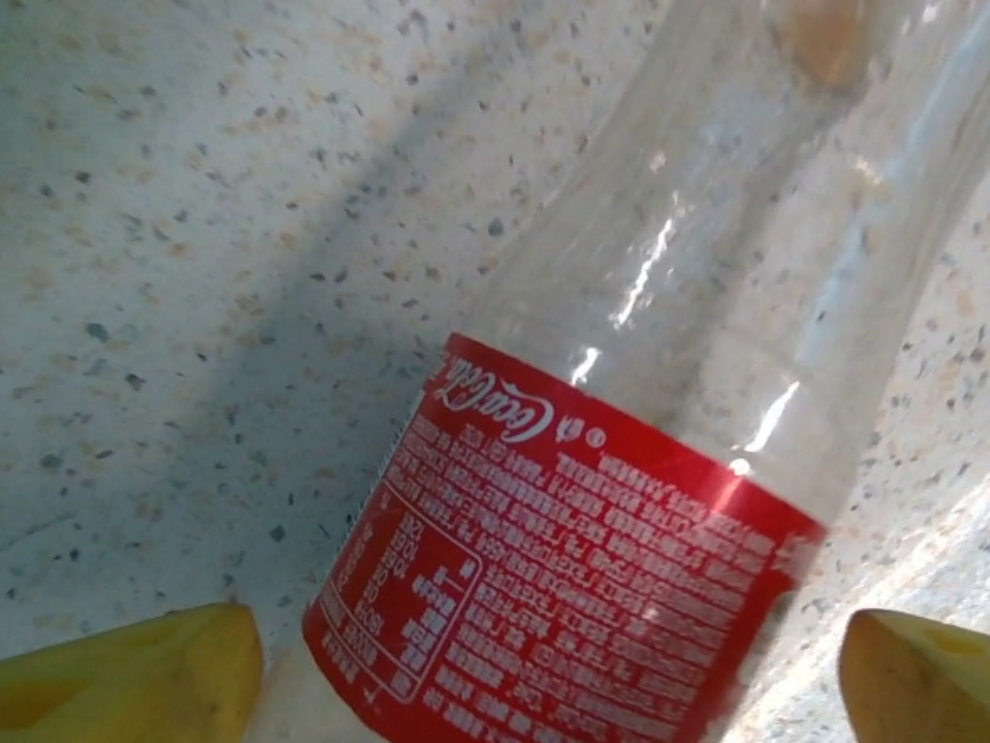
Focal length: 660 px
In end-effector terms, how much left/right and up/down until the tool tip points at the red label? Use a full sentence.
Along its own axes, the gripper should go toward the red label by 0.0 inches to the right and 0.9 inches up.
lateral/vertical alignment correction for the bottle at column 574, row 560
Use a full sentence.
To point right at the bottle, I need to shift 0.1 inches to the right and 1.0 inches up.
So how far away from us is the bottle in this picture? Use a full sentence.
From the lens, the bottle is about 2.7 inches away.
